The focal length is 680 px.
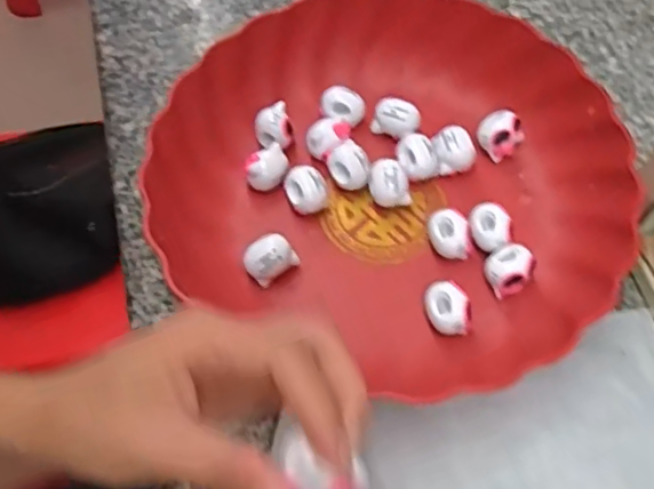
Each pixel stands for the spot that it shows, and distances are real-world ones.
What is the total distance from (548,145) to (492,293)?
97mm

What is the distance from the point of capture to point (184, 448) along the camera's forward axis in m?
0.218

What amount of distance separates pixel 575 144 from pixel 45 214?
487mm

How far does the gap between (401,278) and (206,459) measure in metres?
0.174

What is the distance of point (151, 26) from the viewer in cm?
46.6

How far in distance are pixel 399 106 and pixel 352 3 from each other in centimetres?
7.1

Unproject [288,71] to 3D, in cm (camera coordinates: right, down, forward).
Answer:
(-2.3, -10.6, 41.7)

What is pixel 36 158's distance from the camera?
623mm

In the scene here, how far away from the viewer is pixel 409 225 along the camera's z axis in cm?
38.0

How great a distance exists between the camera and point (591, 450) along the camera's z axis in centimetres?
31.9

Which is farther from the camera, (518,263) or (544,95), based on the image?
(544,95)

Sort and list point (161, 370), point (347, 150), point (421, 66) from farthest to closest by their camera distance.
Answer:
point (421, 66) → point (347, 150) → point (161, 370)

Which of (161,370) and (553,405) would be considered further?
(553,405)

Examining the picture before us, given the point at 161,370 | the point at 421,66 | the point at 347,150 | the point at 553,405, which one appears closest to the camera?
the point at 161,370

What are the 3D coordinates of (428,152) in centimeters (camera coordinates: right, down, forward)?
(5.7, -5.2, 38.3)

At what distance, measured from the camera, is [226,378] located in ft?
0.844

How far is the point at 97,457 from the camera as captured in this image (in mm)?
228

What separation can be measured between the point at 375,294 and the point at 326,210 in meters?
0.057

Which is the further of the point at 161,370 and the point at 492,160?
the point at 492,160

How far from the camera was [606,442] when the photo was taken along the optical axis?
0.320 metres

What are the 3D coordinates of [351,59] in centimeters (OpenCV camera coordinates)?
(1.5, -11.5, 42.4)

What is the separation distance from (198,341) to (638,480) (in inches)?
8.47

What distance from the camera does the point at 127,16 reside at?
1.549 ft
